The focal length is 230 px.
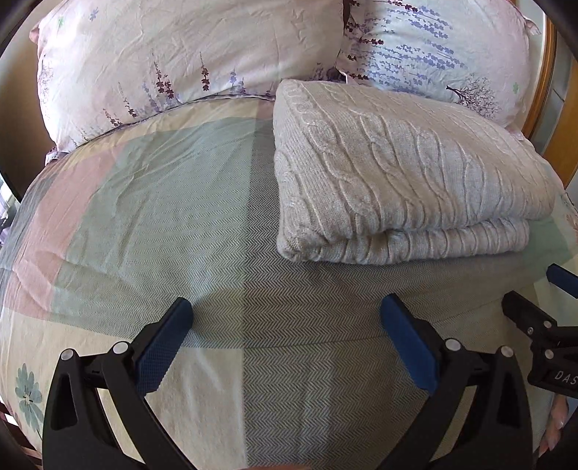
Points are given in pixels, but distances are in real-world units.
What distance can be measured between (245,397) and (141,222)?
0.136m

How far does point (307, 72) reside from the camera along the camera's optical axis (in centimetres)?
24.0

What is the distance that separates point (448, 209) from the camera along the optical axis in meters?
0.106

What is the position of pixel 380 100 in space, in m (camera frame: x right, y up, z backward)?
(0.072, 0.107, -0.146)

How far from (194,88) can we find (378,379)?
1.126 feet

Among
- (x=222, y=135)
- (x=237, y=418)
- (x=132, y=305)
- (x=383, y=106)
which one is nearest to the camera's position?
(x=237, y=418)

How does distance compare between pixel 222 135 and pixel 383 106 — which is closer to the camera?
pixel 383 106

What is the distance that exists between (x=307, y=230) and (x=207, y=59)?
0.824 ft

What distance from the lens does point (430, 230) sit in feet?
0.381

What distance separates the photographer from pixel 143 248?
0.129 m

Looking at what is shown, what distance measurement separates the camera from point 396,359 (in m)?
0.093

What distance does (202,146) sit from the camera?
7.17 inches

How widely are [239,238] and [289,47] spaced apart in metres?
0.242

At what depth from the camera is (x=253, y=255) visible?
0.411 feet

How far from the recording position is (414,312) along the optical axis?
108mm

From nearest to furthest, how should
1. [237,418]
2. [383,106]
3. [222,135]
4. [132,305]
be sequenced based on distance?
[237,418], [132,305], [383,106], [222,135]

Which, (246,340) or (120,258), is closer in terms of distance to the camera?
(246,340)

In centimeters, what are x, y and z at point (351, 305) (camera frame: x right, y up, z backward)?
(3.3, -3.7, -11.1)

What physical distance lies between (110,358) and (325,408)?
92 millimetres

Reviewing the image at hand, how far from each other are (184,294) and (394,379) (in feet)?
0.391

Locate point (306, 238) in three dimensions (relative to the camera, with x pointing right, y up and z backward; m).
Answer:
(0.008, -0.002, -0.103)

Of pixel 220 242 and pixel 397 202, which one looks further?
pixel 220 242

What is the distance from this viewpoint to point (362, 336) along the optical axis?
0.101 m
